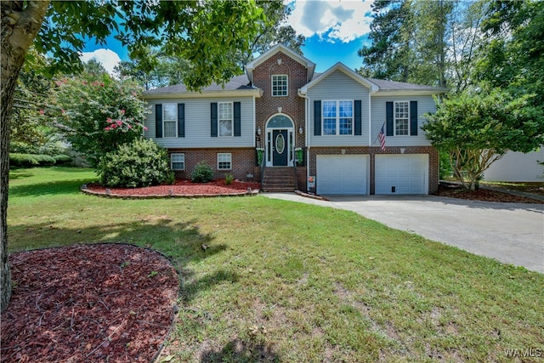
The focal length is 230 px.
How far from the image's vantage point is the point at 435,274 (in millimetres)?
3311

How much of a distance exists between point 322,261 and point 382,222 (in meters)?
3.29

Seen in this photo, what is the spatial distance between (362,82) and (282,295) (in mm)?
12752

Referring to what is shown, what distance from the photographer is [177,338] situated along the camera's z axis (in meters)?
2.25

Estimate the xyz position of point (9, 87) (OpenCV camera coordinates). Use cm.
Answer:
(-276, -99, 247)

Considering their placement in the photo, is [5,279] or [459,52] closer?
[5,279]

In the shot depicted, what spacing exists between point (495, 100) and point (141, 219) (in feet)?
48.7

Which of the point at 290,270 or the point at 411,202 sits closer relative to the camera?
the point at 290,270

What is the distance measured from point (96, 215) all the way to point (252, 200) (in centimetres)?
467

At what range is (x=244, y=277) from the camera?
3.25 metres

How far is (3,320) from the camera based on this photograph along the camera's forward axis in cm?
229

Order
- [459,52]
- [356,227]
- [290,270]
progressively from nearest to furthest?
[290,270] → [356,227] → [459,52]

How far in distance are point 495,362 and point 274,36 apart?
27.0 metres

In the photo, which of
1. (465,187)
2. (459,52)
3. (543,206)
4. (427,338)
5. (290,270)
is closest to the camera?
(427,338)

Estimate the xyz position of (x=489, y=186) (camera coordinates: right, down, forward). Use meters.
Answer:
(13.26, 0.31, 14.30)

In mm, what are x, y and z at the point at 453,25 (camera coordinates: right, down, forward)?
(14367, -12382, 18547)

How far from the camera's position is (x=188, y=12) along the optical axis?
4.95 m

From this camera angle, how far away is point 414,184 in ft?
43.5

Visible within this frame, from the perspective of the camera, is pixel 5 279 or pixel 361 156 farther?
pixel 361 156

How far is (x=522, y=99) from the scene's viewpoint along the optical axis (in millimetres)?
10062

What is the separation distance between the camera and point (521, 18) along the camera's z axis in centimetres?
1334

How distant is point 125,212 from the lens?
270 inches

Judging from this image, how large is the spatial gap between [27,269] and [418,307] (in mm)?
4987
